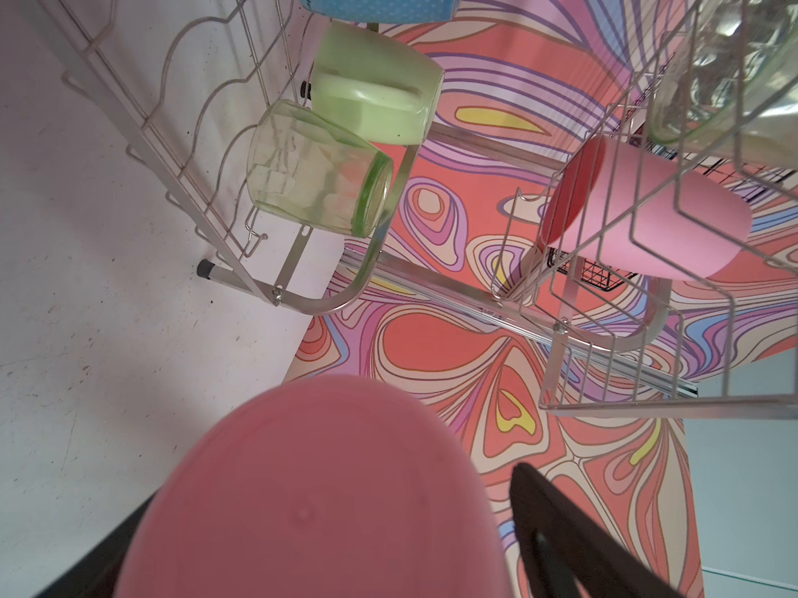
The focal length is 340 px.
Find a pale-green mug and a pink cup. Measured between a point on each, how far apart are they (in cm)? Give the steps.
Pale-green mug: pixel (376, 81), depth ≈ 26.3 cm
Pink cup: pixel (695, 247), depth ≈ 21.3 cm
Offset across the image ≈ 23.8 cm
Depth offset = 26.3 - 21.3 = 5.0 cm
Straight-line distance = √(offset across the image² + depth offset²) = √(23.8² + 5.0²) = 24.3 cm
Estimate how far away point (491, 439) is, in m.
0.764
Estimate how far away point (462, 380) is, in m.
0.825
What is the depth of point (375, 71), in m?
0.265
